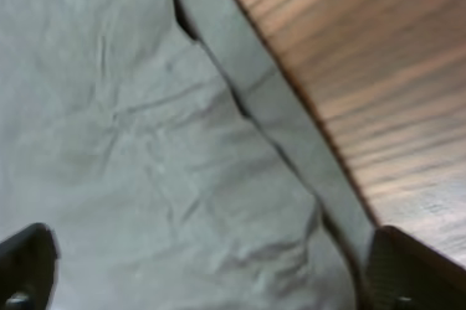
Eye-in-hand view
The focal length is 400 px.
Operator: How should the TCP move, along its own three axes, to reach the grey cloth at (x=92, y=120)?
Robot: 7.1 centimetres left, then 3.9 centimetres down, then 13.8 centimetres forward.
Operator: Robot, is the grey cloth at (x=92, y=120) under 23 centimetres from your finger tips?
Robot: Yes.
